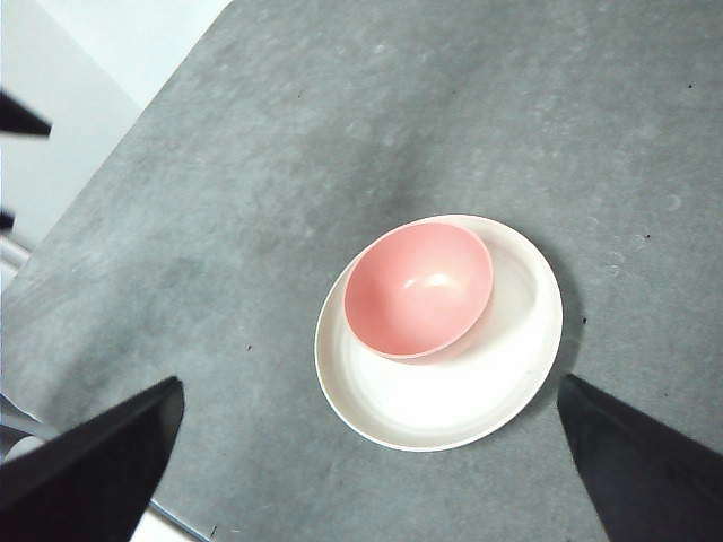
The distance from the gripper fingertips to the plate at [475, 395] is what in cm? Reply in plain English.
The plate is 26.8 cm away.
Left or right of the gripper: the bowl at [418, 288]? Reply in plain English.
Right!
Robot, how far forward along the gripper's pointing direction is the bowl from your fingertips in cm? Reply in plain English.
Still 30.6 cm.
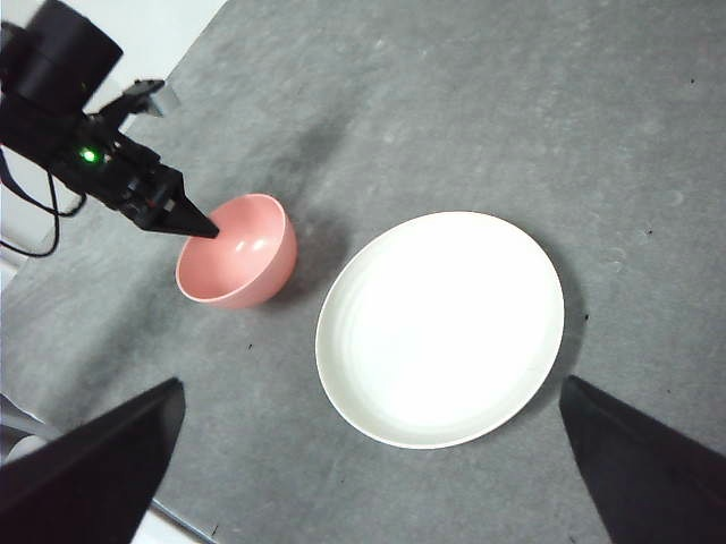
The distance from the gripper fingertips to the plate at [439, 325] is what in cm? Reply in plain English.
The plate is 29.7 cm away.
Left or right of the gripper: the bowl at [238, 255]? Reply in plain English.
Left!
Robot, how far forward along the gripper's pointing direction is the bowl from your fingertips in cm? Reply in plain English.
Still 40.7 cm.
